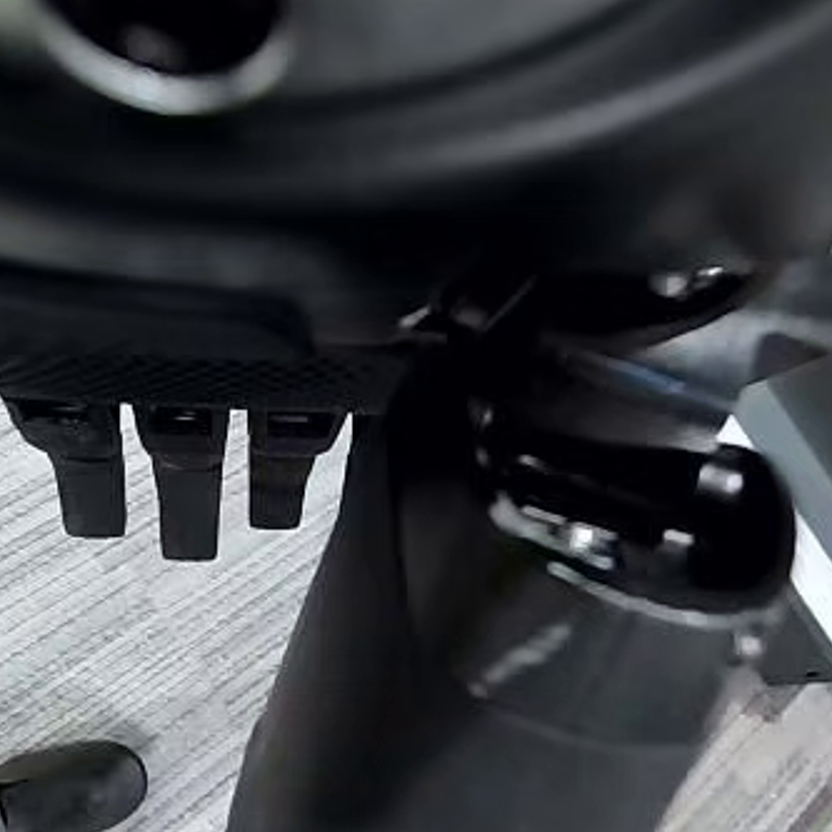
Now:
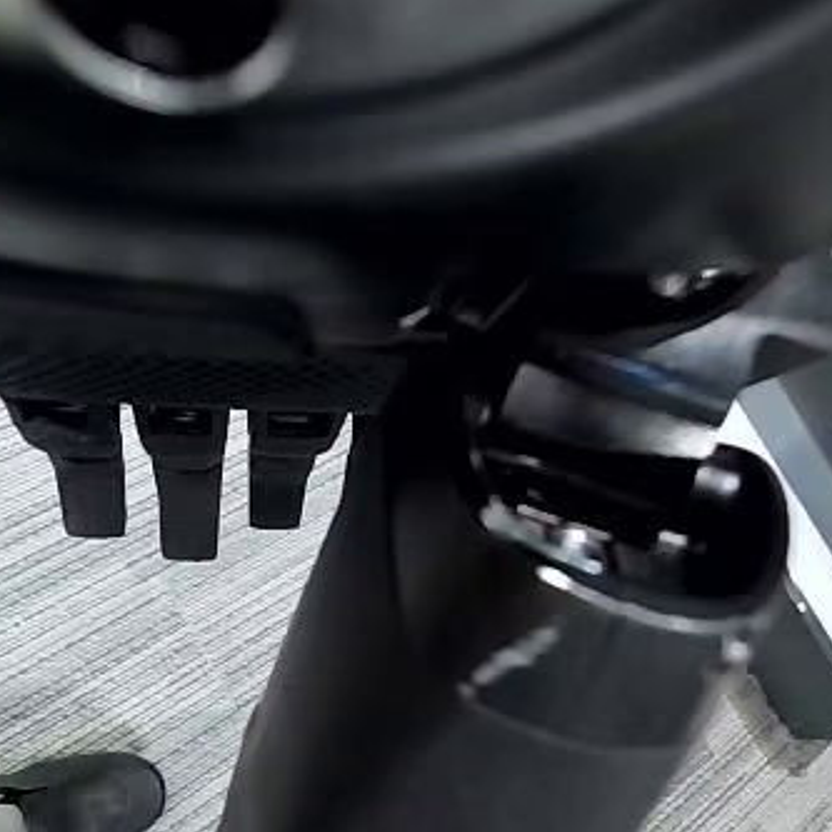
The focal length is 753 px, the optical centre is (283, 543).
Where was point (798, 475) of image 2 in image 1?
[759, 427]
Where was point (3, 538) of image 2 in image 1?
out of view
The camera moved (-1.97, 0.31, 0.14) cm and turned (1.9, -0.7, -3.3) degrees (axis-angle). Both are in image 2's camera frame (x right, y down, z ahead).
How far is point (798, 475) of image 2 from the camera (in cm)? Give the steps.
Match in image 1: (759, 427)
Lens distortion: small
With the camera's turn undone = (759, 427) rotated by (-1.9, 0.7, 3.3) degrees = (775, 480)
Shift in x = 775 − 798 = -23 px
Pixels from centre = 775 − 283 = 492 px
Depth = (focal length × move right − pixels from centre × move ahead) / shift = (753 × (-1.97) − 492 × 0.14) / (-23) = (-1483.41 − 68.88) / (-23) = -1552.29 / (-23) = 67.5 cm
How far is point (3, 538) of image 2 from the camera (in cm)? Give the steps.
Match in image 1: out of view, so can't triangulate
Estimated depth ≈ 60.3 cm
